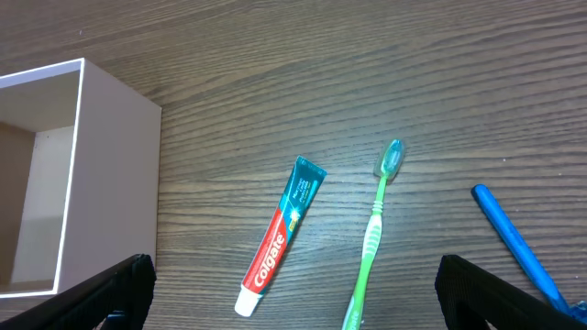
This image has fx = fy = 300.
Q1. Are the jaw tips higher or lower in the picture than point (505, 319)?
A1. higher

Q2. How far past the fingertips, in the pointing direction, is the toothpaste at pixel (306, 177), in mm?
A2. 170 mm

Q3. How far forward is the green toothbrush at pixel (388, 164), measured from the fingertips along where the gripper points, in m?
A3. 0.159 m

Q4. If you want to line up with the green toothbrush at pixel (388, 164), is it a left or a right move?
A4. right

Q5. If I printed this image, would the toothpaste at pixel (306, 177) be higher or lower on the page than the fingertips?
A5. higher

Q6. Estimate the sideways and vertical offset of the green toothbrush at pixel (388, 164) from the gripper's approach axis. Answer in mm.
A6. right by 82 mm, down by 34 mm

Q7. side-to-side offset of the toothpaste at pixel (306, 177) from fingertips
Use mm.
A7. right by 13 mm

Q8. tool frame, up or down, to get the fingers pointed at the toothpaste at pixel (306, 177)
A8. down

